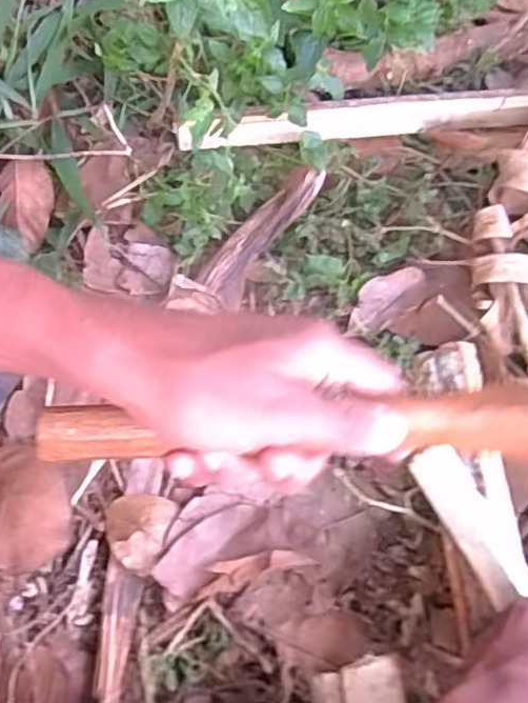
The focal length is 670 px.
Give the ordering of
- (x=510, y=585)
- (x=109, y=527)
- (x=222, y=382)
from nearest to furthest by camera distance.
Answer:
(x=222, y=382)
(x=510, y=585)
(x=109, y=527)

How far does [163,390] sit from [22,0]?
0.532 m

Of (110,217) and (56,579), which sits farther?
(110,217)

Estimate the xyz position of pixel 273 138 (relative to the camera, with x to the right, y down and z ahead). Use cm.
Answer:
(0.9, -18.8, 57.6)

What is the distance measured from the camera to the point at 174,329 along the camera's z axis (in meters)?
0.269

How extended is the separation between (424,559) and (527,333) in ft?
0.556

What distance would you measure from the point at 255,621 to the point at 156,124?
0.403 m

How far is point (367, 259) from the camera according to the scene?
548 mm

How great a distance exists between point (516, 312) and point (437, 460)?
4.86 inches

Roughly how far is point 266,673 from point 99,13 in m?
0.551

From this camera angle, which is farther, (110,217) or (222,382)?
(110,217)

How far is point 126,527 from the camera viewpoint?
0.457m

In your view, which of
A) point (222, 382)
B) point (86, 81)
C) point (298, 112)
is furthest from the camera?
point (86, 81)

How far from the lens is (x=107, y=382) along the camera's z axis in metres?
0.264

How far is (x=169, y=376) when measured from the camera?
0.851ft

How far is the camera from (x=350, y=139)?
0.590 m

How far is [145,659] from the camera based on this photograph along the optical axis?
0.438 metres

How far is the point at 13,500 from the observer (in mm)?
450

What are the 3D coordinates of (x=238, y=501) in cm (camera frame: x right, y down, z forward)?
(-1.8, 10.0, 47.4)

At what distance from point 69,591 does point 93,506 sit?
5.6cm

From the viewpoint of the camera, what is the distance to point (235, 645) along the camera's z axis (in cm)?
44.2

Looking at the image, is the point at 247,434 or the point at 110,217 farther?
the point at 110,217

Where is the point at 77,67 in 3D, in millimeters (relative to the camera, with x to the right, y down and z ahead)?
(-173, -262, 593)
